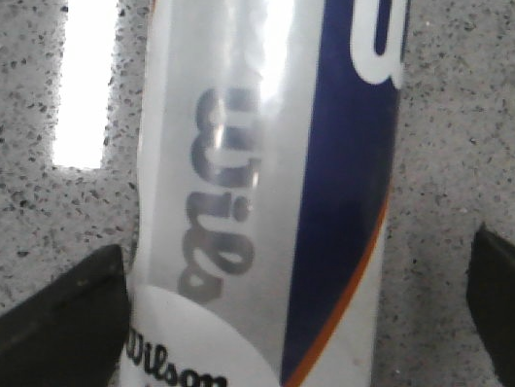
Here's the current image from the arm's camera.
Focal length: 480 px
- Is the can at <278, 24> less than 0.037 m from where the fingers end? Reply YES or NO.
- NO
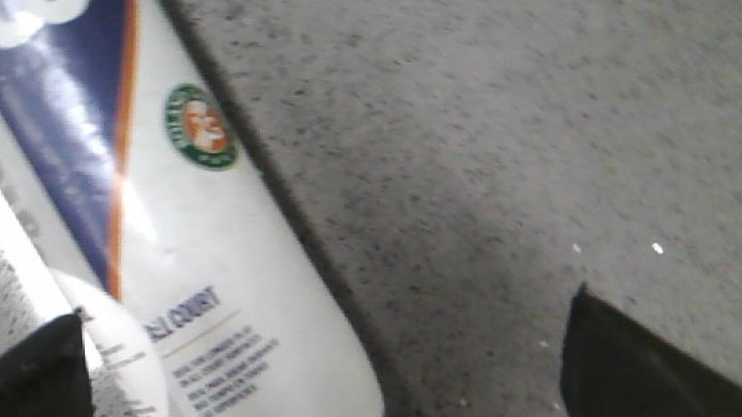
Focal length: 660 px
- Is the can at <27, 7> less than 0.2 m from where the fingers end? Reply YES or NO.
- YES
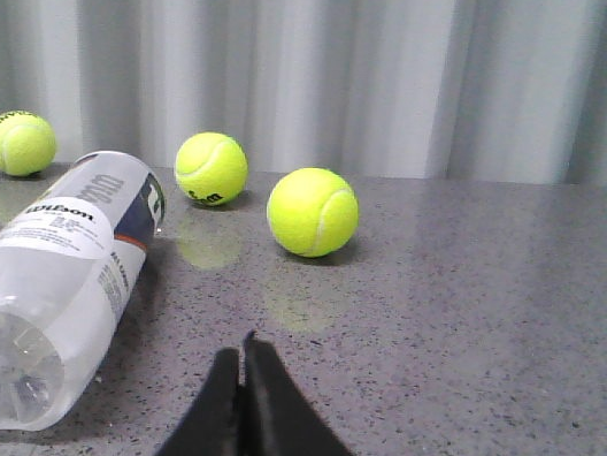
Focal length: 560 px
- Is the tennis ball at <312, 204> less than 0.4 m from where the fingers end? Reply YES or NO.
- YES
